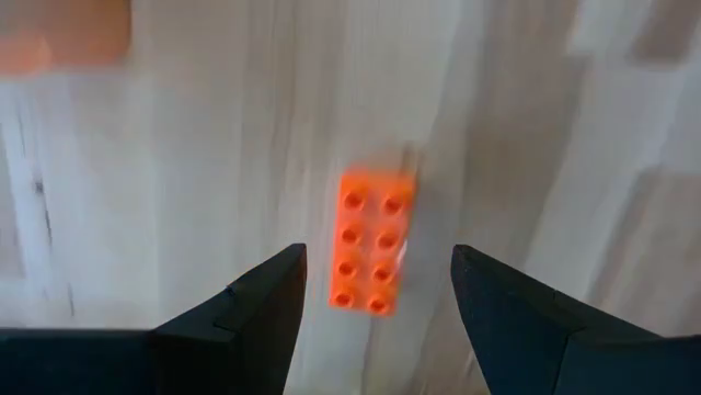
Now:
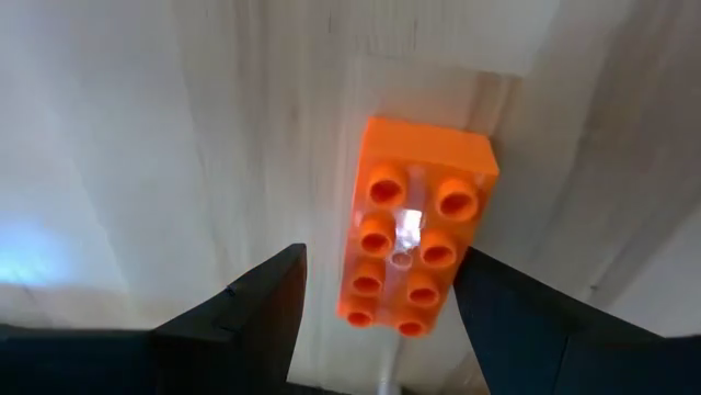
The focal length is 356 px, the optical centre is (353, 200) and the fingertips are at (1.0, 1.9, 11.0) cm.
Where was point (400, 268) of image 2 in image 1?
[366, 256]
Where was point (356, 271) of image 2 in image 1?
[340, 258]
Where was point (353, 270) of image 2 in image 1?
[338, 258]
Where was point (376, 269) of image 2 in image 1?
[352, 257]
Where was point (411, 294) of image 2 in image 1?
[374, 275]
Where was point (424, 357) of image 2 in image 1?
[392, 343]
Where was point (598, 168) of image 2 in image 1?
[475, 200]
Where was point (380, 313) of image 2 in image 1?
[356, 293]
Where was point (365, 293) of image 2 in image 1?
[345, 276]
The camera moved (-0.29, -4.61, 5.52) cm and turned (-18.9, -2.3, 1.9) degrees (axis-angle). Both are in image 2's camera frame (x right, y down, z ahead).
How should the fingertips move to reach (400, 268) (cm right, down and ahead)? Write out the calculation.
Same point in image 1: (366, 256)
Lens distortion: small
Corrected for the turn = (366, 256) rotated by (18.9, 2.3, -1.9) degrees = (380, 137)
Parallax in y = 137 - 268 = -131 px
Pixels from centre = 137 - 200 = -63 px
Depth = (focal length * move down - pixels from centre * move ahead) / parallax = (356 * (-4.61) - (-63) * 5.52) / (-131) = (-1641.16 - (-347.76)) / (-131) = -1293.4 / (-131) = 9.9 cm
Right of the camera = (x - centre x) * depth / focal length = (400 - 353) * 9.9 / 356 = 1.3 cm
Down from the camera = (y - centre y) * depth / focal length = (268 - 200) * 9.9 / 356 = 1.9 cm
From the fingertips = (right, down, depth) - fingertips = (1.3, 1.9, 9.9) - (1.0, 1.9, 11.0) = (0.3, 0.0, -1.1) cm
Would closing now pinch that exact spot? yes
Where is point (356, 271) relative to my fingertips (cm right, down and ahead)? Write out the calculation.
Same point in image 1: (340, 258)
Lens distortion: small
Corrected for the turn = (340, 258) rotated by (18.9, 2.3, -1.9) degrees = (354, 140)
Parallax in y = 140 - 271 = -131 px
Pixels from centre = 140 - 200 = -60 px
Depth = (focal length * move down - pixels from centre * move ahead) / parallax = (356 * (-4.61) - (-60) * 5.52) / (-131) = (-1641.16 - (-331.2)) / (-131) = -1309.96 / (-131) = 10.0 cm
Right of the camera = (x - centre x) * depth / focal length = (356 - 353) * 10.0 / 356 = 0.1 cm
Down from the camera = (y - centre y) * depth / focal length = (271 - 200) * 10.0 / 356 = 2.0 cm
From the fingertips = (right, down, depth) - fingertips = (0.1, 2.0, 10.0) - (1.0, 1.9, 11.0) = (-0.9, 0.1, -1.0) cm
Would closing now pinch that exact spot? yes
